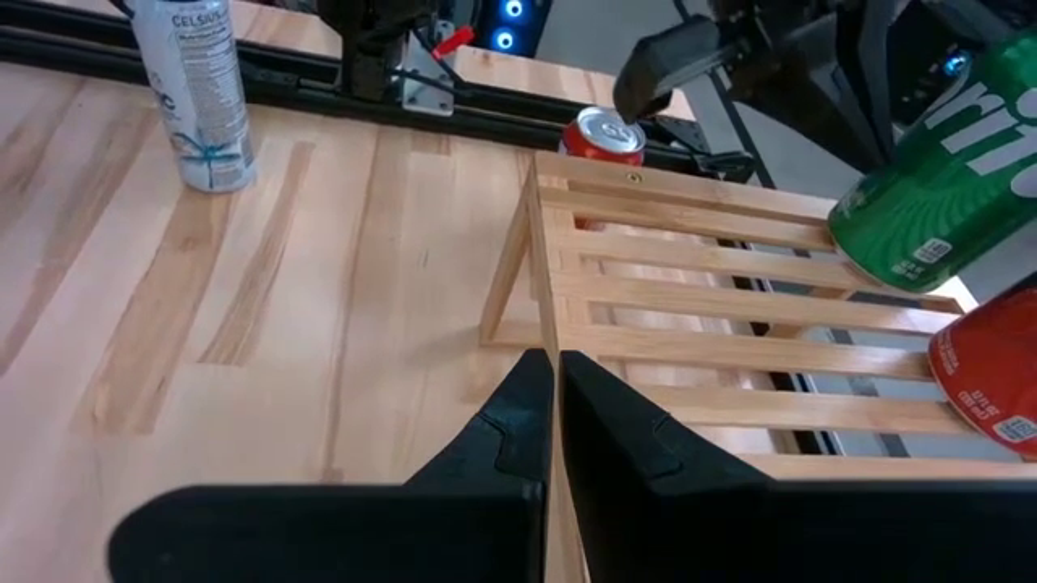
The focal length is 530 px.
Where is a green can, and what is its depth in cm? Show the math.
Position in the image: (942, 204)
Edge pixels: (918, 122), (1024, 224)
Apparent size = √((1024 - 918)² + (224 - 122)²) = 147 px
Real size ≈ 6.2 cm
Depth = focal length · real size / apparent size = 530 · 6.2 / 147 = 22.4 cm
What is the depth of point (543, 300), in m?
0.232
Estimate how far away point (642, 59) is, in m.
0.222
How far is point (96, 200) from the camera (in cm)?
39.5
